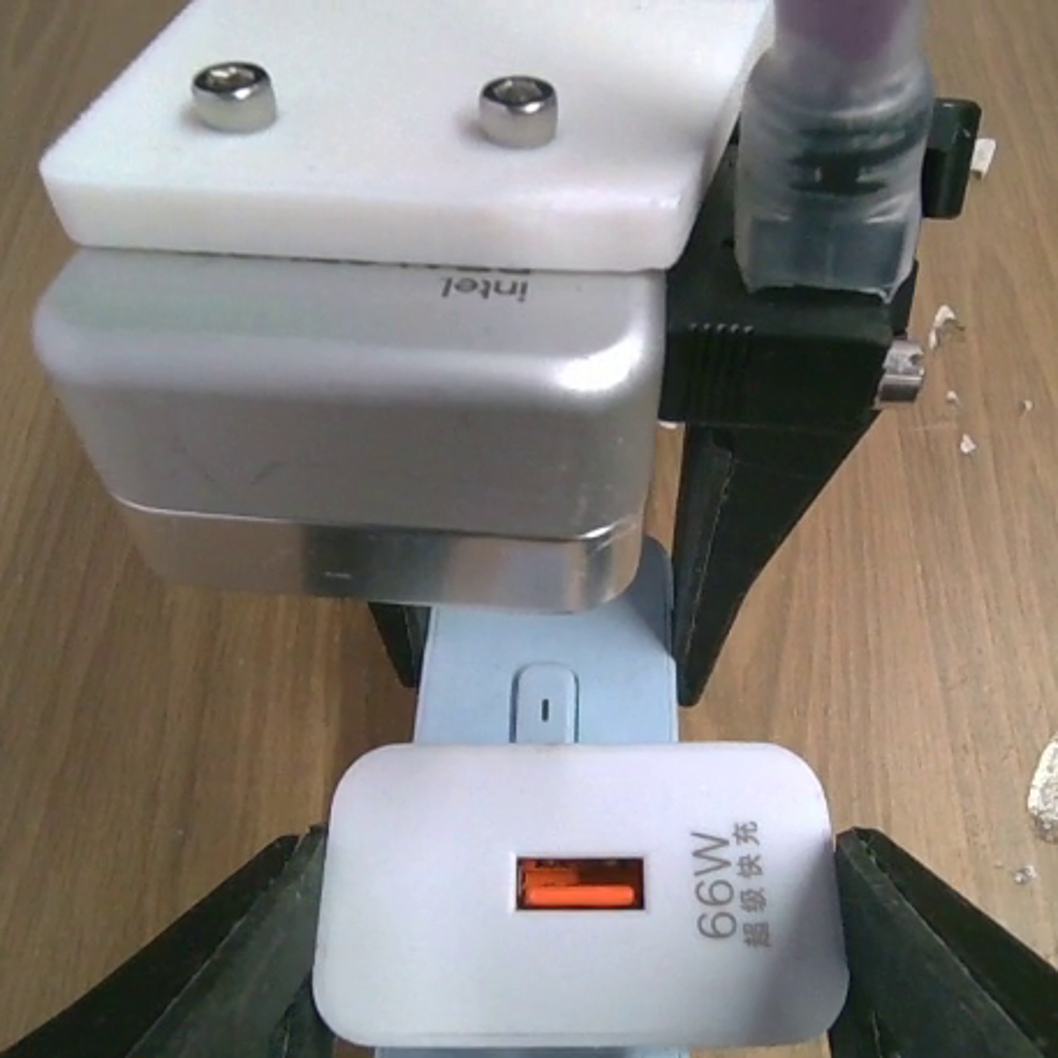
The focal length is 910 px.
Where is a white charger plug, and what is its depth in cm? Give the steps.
Location: (526, 892)
Opposite edges: (322, 895), (836, 895)
Span in pixels = 836 − 322 = 514 px
Physical span ≈ 4.9 cm
Distance from the camera = focal length × physical span ÷ span in pixels = 910 × 4.9 ÷ 514 = 8.7 cm
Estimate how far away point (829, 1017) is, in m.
0.083
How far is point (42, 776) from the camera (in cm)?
18.2
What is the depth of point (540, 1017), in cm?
8.2
